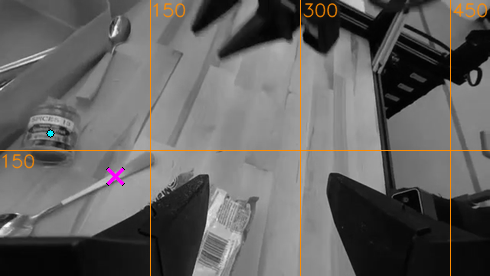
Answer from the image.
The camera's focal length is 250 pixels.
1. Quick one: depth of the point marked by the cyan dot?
The depth is 22.6 cm.
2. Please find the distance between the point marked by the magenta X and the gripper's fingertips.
The gap is 21.5 cm.
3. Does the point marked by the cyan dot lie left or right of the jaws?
Looks like left.
